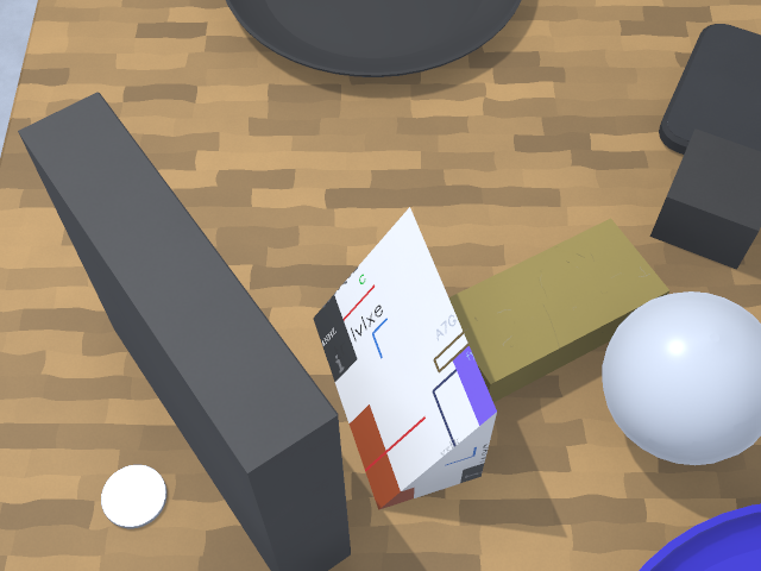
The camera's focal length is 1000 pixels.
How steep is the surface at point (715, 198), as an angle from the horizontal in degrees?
0 deg
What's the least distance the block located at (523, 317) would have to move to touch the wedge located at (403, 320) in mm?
4 mm
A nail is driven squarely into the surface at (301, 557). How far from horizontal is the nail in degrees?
0 deg
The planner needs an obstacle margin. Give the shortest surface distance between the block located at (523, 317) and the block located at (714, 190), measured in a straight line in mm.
19 mm
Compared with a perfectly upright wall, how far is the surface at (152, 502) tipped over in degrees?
90 deg
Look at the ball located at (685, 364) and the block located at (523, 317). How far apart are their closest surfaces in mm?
6 mm
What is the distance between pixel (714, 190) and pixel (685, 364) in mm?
95 mm
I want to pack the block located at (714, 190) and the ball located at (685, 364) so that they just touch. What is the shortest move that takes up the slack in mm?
40 mm
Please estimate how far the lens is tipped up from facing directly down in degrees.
31 deg
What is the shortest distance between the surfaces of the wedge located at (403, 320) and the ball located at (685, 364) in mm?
44 mm
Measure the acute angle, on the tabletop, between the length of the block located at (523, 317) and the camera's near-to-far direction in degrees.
61 deg
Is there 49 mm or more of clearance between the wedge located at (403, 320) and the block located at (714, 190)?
yep
